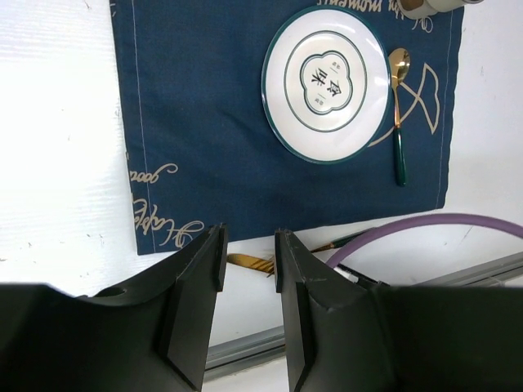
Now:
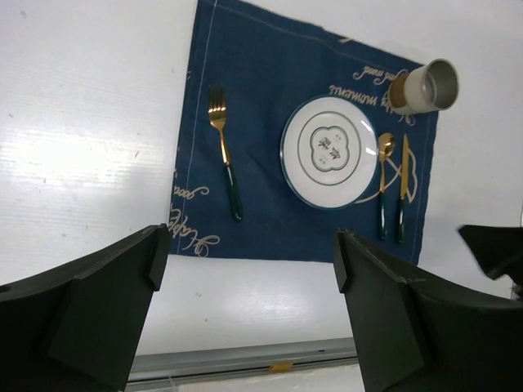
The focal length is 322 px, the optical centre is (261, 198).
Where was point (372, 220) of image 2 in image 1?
[389, 164]
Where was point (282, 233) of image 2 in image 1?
[280, 202]
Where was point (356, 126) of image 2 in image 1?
[358, 45]
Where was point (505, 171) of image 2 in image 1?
out of view
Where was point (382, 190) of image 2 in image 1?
[397, 125]
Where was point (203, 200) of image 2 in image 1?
[172, 181]
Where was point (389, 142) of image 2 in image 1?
[402, 61]
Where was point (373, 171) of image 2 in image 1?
[385, 102]
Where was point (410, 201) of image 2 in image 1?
[432, 132]
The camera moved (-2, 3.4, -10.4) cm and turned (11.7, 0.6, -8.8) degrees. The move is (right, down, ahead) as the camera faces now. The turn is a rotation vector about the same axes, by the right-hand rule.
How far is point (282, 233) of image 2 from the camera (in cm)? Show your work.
In image 1: (280, 202)
Lens distortion: small
Corrected for the turn = (280, 202) rotated by (-11.7, -0.6, 8.8) degrees = (271, 271)
Shift in y = 271 - 233 = 38 px
Pixels from centre = 271 - 198 = 73 px
Depth = (focal length · move down - pixels from centre · move ahead) / shift = (322 · 3.4 - 73 · (-10.4)) / 38 = (1094.8 - (-759.2)) / 38 = 1854 / 38 = 48.8 cm
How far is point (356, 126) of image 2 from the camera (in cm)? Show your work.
In image 1: (358, 45)
Lens distortion: small
Corrected for the turn = (358, 45) rotated by (-11.7, -0.6, 8.8) degrees = (364, 134)
Shift in x = 364 - 356 = 8 px, too small to triangulate
Estimated depth ≈ 52.4 cm
